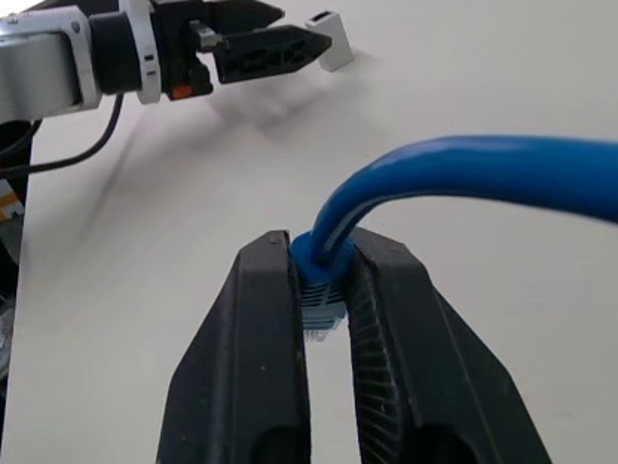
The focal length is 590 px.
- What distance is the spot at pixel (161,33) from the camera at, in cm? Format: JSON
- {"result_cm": 33.7}
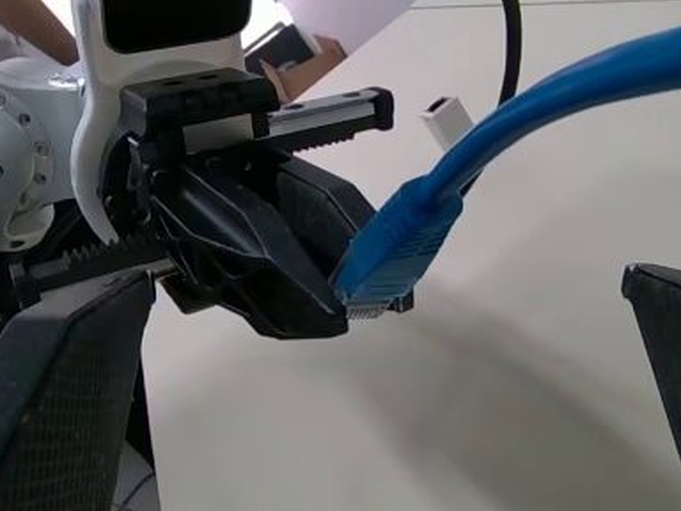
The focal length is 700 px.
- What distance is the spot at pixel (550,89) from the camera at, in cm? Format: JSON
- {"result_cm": 8.0}
